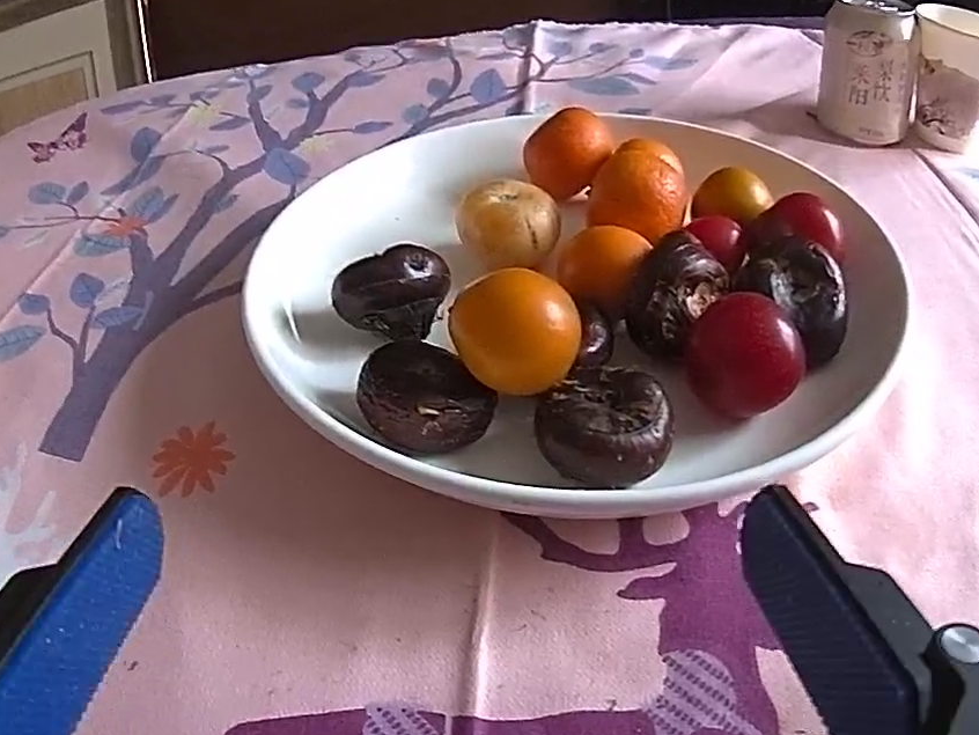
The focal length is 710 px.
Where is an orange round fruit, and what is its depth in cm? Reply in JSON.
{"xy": [514, 322], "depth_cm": 19.9}
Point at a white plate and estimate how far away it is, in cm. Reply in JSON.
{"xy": [391, 197], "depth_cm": 33.9}
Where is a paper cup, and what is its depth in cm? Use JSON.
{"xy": [964, 50], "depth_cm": 32.8}
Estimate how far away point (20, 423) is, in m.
0.26
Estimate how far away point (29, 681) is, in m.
0.07
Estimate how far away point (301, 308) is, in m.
0.28
